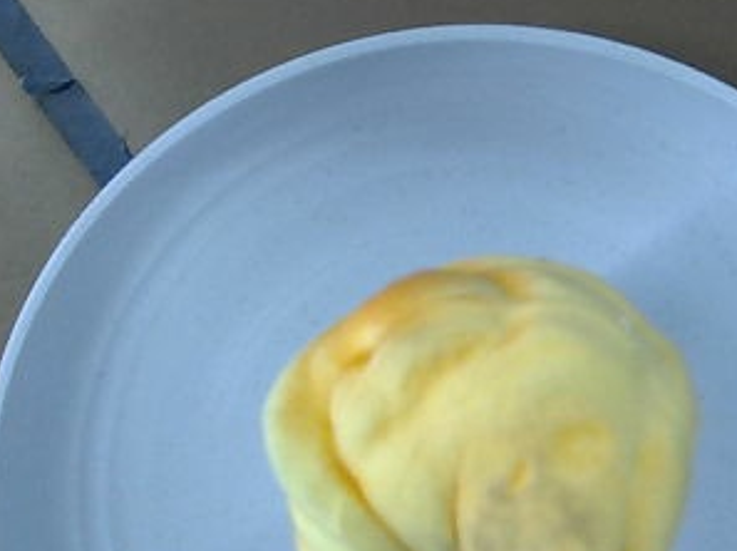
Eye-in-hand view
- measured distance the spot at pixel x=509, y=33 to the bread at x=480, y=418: 8.6 cm
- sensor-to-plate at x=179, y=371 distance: 24.8 cm
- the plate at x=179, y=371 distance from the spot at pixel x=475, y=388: 10.5 cm
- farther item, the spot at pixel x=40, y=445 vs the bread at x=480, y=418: the spot at pixel x=40, y=445
